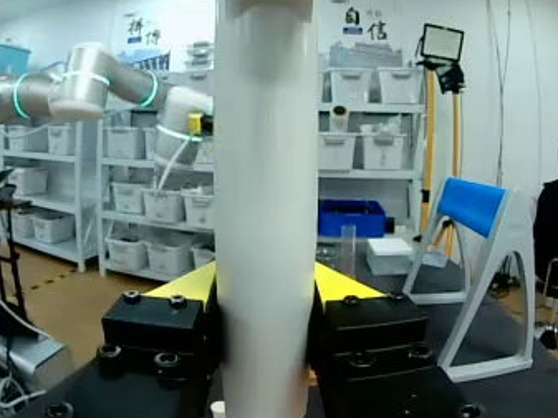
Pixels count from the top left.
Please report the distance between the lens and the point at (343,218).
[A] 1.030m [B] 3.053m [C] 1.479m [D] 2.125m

[D] 2.125m

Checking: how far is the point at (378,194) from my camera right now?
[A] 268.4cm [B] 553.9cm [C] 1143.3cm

[A] 268.4cm

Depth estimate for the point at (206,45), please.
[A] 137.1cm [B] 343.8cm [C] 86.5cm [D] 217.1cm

[D] 217.1cm

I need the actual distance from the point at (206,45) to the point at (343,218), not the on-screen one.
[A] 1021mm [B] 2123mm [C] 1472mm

[C] 1472mm

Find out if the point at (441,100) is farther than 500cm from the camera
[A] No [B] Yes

[A] No

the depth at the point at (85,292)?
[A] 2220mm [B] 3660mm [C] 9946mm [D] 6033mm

[A] 2220mm

